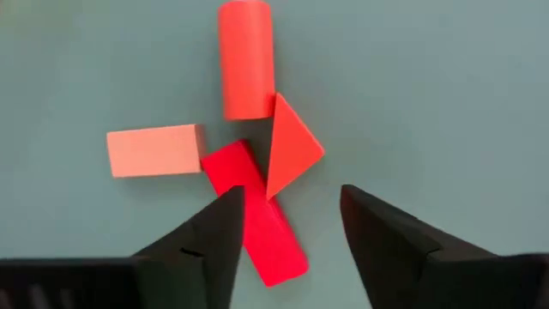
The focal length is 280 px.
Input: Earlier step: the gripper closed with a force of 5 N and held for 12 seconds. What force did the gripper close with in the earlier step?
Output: The gripper closed with a force of 5 N.
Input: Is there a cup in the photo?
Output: No, there is no cup in the photo.
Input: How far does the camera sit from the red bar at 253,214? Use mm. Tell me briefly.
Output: About 173 mm from the camera.
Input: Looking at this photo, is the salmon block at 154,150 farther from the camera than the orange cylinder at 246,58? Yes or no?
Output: Yes
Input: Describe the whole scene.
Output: Four simple shapes lie close together on a plain surface: a cylinder, a triangular piece and two rectangular blocks. They come in shades of red, orange and salmon. Two dark gripper fingers reach in from the bottom of the view.
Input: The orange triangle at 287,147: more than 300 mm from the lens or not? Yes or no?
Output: No
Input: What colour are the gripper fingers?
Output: The gripper fingers are black.
